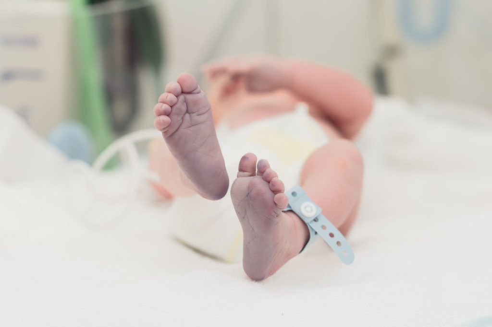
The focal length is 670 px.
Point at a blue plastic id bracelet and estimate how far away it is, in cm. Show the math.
Location: (319, 224)
Edge pixels: (288, 190), (352, 261)
Apparent size = √((352 - 288)² + (261 - 190)²) = 96 px
True size ≈ 5.8 cm
Distance = focal length × true size / apparent size = 670 × 5.8 / 96 = 40.5 cm
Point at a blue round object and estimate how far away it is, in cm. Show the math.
Location: (73, 141)
Edge pixels: (55, 127), (93, 155)
Apparent size = √((93 - 55)² + (155 - 127)²) = 47 px
True size ≈ 5.4 cm
Distance = focal length × true size / apparent size = 670 × 5.4 / 47 = 77.0 cm
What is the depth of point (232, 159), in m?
0.46
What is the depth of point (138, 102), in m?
0.90
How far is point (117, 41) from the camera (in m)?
0.90
